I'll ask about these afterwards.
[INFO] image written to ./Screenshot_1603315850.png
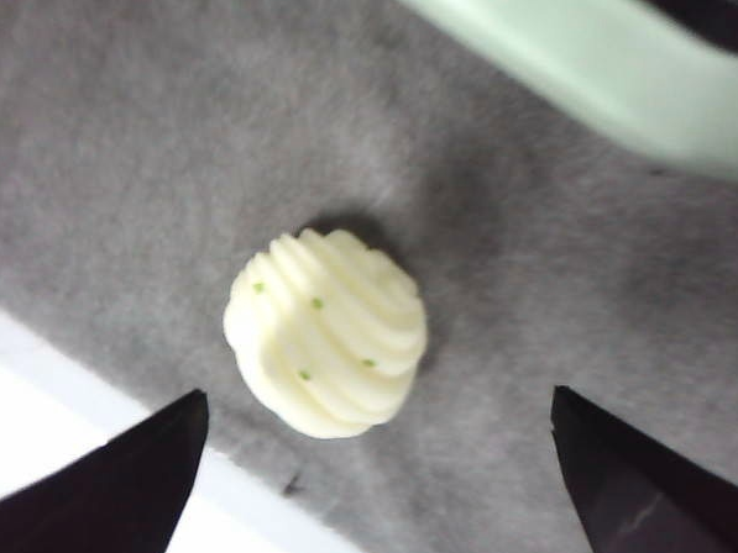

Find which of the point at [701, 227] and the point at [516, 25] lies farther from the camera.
the point at [701, 227]
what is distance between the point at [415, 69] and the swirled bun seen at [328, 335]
7.4 cm
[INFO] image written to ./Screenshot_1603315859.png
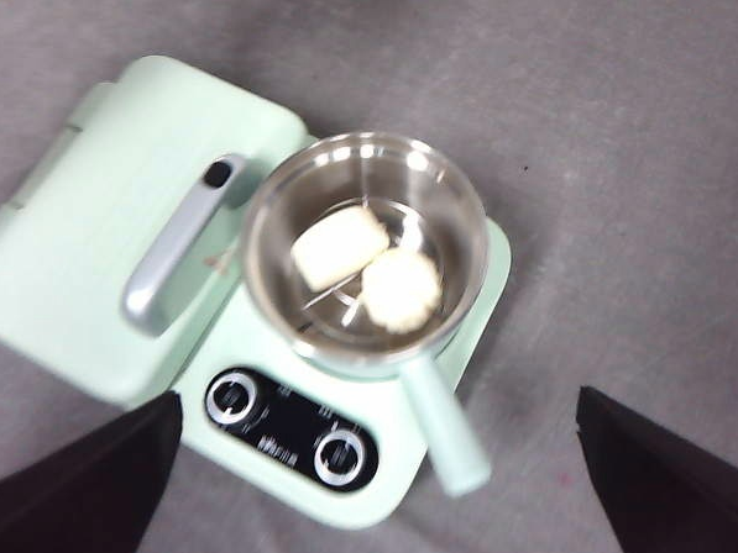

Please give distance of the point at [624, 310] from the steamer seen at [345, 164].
26.9 cm
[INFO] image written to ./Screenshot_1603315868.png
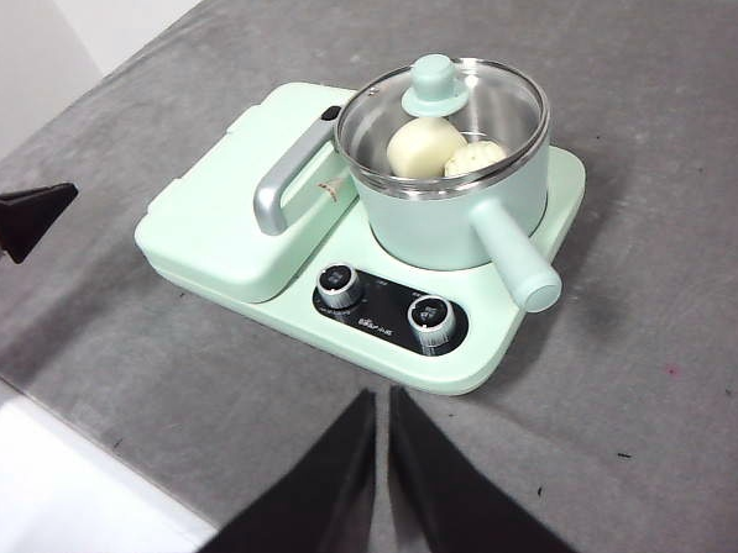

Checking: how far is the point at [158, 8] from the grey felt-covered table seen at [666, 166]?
108.3 cm
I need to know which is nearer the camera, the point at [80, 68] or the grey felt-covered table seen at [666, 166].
the grey felt-covered table seen at [666, 166]
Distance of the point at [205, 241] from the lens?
48.4 cm
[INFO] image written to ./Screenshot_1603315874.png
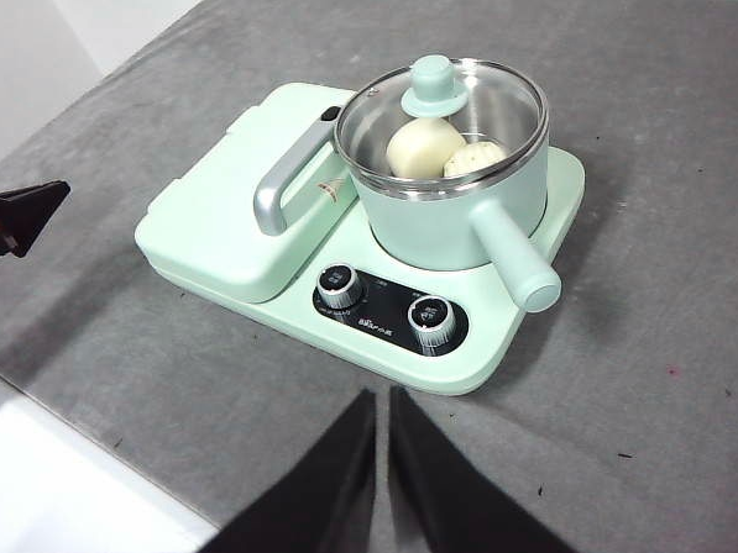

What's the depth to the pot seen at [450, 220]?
39.5 cm
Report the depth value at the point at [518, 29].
73.2 cm
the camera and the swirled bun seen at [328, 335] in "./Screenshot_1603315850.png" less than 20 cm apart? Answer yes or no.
yes
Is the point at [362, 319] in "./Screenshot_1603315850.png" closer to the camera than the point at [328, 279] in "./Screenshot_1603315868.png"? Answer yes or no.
yes
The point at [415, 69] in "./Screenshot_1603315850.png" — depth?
14.8 cm
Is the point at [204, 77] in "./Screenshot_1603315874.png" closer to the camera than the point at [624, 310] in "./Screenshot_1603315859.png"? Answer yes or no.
no
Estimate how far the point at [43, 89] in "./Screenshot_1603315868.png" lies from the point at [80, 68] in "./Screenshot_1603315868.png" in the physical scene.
11.1 cm
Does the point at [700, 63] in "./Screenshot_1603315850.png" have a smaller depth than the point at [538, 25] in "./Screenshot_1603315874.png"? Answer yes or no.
yes
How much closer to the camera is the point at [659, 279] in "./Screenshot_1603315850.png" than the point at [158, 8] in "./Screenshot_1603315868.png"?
103.4 cm
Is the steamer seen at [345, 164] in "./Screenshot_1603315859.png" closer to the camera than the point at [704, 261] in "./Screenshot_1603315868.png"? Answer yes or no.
yes
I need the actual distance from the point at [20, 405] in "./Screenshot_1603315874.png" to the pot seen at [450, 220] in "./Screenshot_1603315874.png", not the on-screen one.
44.4 cm
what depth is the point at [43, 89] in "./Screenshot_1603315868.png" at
140.7 cm
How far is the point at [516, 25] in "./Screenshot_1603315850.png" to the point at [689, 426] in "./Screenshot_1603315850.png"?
12.5 cm
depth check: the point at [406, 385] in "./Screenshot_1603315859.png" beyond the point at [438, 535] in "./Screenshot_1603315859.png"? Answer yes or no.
no
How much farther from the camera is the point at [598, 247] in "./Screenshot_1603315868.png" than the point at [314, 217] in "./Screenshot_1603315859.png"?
10.4 cm
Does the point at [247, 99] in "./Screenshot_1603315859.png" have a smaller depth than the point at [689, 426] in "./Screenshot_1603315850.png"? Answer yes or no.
no
